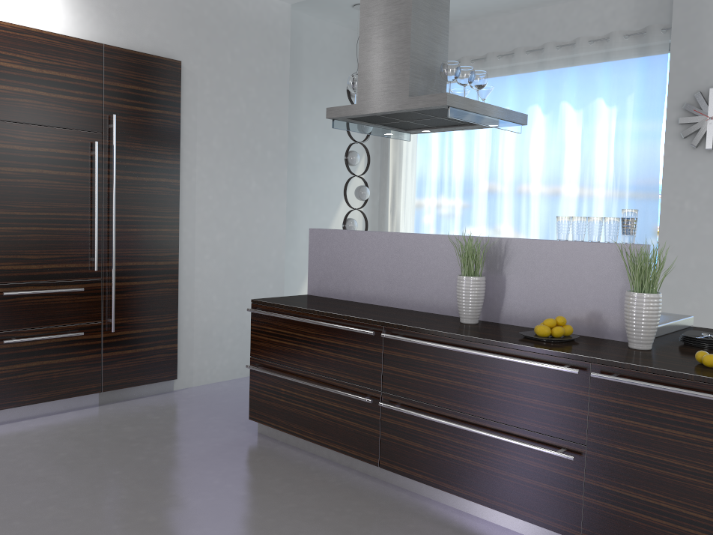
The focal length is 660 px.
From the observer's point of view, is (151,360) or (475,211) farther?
(475,211)

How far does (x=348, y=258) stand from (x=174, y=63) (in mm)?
2058

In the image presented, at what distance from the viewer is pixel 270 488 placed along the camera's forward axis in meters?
3.36

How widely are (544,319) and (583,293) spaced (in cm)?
25

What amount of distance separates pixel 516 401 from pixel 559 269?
732 mm

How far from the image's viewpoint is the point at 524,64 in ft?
21.5

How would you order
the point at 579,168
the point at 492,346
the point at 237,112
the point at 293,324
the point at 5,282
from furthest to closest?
the point at 579,168 > the point at 237,112 > the point at 5,282 > the point at 293,324 > the point at 492,346

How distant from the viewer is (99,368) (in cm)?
466

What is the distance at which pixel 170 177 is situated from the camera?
495cm

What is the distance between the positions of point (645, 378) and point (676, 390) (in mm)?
136

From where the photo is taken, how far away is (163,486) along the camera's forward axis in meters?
3.36

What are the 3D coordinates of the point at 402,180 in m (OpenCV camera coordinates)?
(0.54, -1.01, 7.70)

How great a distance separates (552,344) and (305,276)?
4.59m

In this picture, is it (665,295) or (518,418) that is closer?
(518,418)

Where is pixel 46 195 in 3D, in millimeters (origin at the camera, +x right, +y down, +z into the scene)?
(-1999, -467, 4314)

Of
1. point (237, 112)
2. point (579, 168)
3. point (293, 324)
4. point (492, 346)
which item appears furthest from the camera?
point (579, 168)

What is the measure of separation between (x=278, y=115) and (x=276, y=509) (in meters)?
3.58

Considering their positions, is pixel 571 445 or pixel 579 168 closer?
pixel 571 445

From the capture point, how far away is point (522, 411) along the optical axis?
113 inches

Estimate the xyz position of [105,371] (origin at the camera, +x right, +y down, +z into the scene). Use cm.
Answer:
(-176, 73, 470)

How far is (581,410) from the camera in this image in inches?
105

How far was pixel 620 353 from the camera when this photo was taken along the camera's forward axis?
2741mm

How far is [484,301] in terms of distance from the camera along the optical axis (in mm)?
3528
